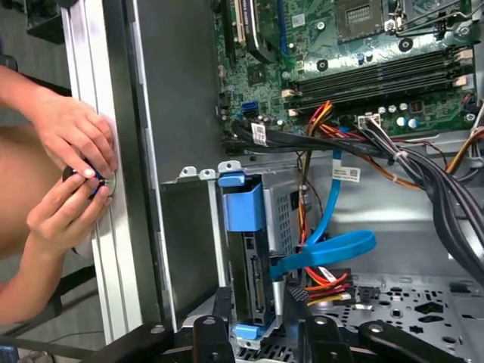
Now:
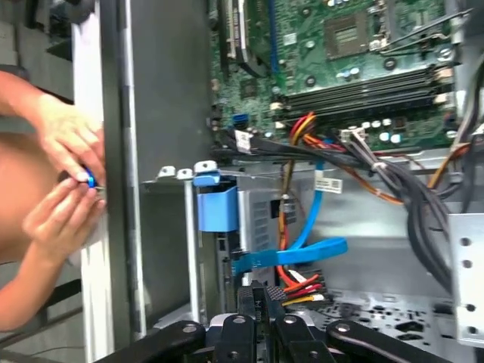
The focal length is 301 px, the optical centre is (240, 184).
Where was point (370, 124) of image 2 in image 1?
[386, 109]
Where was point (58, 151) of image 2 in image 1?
[61, 147]
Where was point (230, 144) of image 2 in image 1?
[244, 136]
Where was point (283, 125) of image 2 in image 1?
[295, 112]
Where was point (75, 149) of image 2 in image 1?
[76, 142]
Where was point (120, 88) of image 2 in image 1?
[134, 87]
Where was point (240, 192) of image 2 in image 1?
[266, 190]
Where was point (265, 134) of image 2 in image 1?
[277, 122]
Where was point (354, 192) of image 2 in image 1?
[369, 177]
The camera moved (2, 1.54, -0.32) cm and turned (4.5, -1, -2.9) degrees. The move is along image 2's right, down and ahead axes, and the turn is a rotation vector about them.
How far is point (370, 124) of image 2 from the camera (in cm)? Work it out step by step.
In image 1: (386, 109)
Lens distortion: small
Corrected for the turn = (386, 109) rotated by (-4.5, 1, 2.9) degrees = (393, 141)
Disparity in x = 393 − 370 = 23 px
Pixels from centre = 393 − 240 = 153 px
Depth = (focal length × move right − pixels from centre × move ahead) ÷ disparity = (301 × 2 − 153 × (-0.32)) ÷ 23 = (602 − (-48.96)) ÷ 23 = 650.96 ÷ 23 = 28.3 cm
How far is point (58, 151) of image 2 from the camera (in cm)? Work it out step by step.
In image 1: (61, 147)
Lens distortion: small
Corrected for the turn = (61, 147) rotated by (-4.5, 1, 2.9) degrees = (71, 162)
Disparity in x = 71 − 58 = 13 px
Pixels from centre = 71 − 240 = -169 px
Depth = (focal length × move right − pixels from centre × move ahead) ÷ disparity = (301 × 2 − (-169) × (-0.32)) ÷ 13 = (602 − 54.08) ÷ 13 = 547.92 ÷ 13 = 42.1 cm
